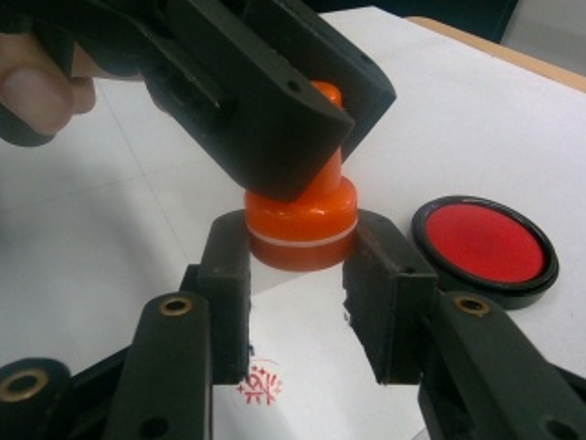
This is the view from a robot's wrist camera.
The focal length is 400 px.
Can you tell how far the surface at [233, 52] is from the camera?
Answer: 66mm.
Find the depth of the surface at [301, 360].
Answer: 162mm.
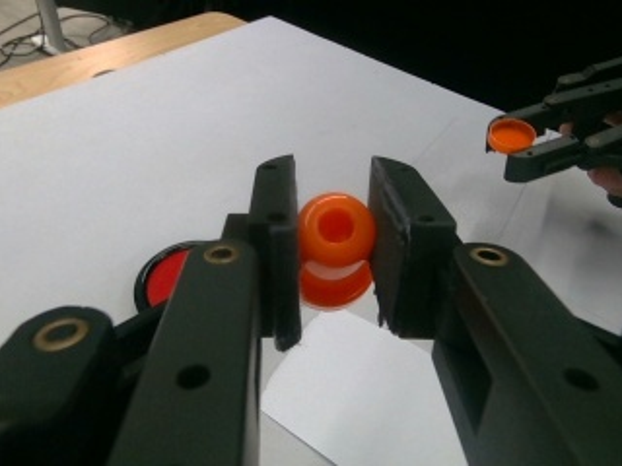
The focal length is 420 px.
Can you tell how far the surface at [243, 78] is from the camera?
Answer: 444mm.
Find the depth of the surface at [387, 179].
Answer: 96mm.
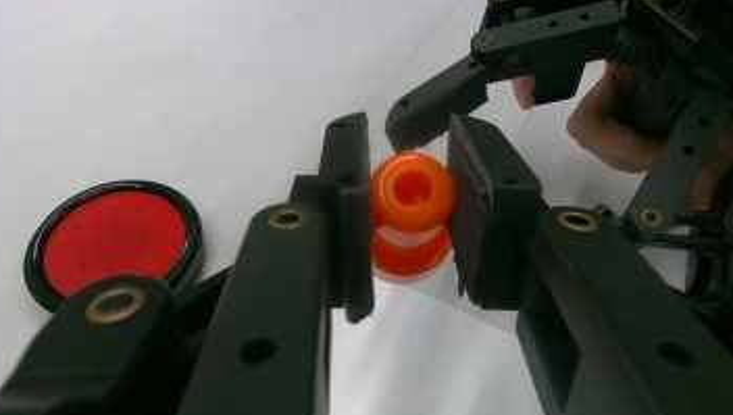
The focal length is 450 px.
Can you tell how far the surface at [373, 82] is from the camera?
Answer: 294mm.
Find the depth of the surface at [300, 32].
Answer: 317mm.
